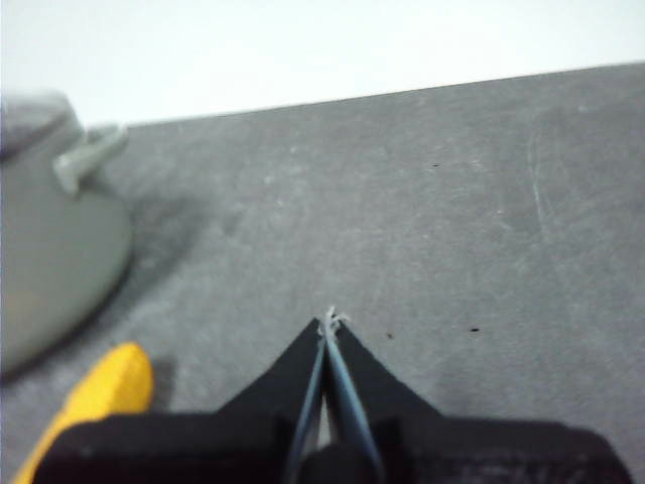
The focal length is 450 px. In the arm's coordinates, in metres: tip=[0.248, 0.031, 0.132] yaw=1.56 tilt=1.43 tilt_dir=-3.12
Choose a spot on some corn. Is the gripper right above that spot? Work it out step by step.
Corn: at (96, 397)
Spot straight below the gripper: below the image
Gap right in the image ≈ -0.138 m
Gap up in the image ≈ 0.064 m
Image right, in the arm's axes = (cos(yaw), sin(yaw)) = (cos(1.56), sin(1.56)) = (0.011, 1.000)
Image up, in the arm's axes = (-sin(yaw), cos(yaw)) = (-1.000, 0.011)
Move = gap right × image right + gap up × image up = -0.138 × (0.011, 1.000) + 0.064 × (-1.000, 0.011) = (-0.066, -0.137) m
New position = tip + move = (0.248, 0.031) + (-0.066, -0.137) = (0.182, -0.106) m
Distance to move = √((-0.066)² + (-0.137)²) = 0.152 m
Lined up (within 0.02 m)? 0.152 ≥ 0.02, so no
